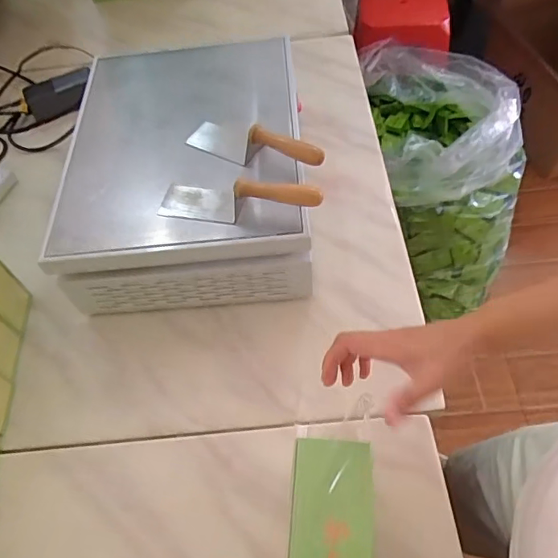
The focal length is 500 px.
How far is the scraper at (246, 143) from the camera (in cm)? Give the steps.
Opposite edges: (185, 143), (320, 148)
Physical size: about 16.6 cm
Size in the image = sqrt((320 - 185)^2 + (148 - 143)^2) = 135 px
Depth = focal length * physical size / size in the image = 500 * 16.6 / 135 = 61.5 cm
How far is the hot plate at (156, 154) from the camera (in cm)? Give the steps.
Opposite edges: (170, 50), (170, 309)
Physical size: about 37.0 cm
Size in the image = 309 - 50 = 259 px
Depth = focal length * physical size / size in the image = 500 * 37.0 / 259 = 71.4 cm
